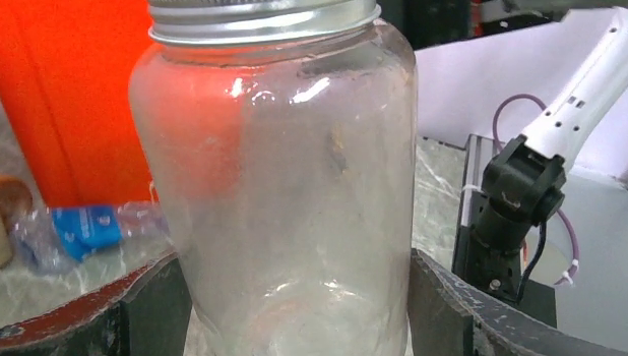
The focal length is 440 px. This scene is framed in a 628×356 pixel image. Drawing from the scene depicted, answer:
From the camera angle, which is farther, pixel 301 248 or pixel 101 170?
pixel 101 170

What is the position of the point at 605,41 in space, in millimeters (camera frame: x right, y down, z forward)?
(313, -147, 472)

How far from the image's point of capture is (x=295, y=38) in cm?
8.3

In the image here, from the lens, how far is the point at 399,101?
0.09 metres

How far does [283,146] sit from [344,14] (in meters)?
0.03

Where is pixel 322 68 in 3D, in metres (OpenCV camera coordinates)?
(0.002, -0.021, 0.085)

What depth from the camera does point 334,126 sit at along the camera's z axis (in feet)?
0.28

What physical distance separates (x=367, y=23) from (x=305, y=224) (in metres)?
0.04

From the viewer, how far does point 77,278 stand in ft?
1.52

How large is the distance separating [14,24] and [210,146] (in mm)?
395

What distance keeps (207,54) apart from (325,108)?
2.5 centimetres

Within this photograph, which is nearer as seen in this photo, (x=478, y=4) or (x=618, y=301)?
(x=478, y=4)

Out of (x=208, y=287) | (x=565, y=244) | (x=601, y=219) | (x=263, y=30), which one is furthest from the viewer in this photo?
(x=601, y=219)

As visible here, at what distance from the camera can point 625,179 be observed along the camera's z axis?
0.76 metres

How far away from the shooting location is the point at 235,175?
0.295ft

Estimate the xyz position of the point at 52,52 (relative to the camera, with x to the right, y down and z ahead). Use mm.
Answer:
(-236, -113, 404)

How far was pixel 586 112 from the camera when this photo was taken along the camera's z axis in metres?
0.47

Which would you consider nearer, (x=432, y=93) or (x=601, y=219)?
(x=601, y=219)

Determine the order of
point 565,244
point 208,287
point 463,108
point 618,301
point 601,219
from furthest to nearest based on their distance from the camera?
point 463,108, point 601,219, point 565,244, point 618,301, point 208,287

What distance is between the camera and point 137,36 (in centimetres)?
42.2

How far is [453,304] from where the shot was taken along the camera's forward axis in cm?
8.5

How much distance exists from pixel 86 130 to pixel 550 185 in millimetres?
500

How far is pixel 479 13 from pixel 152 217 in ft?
1.37
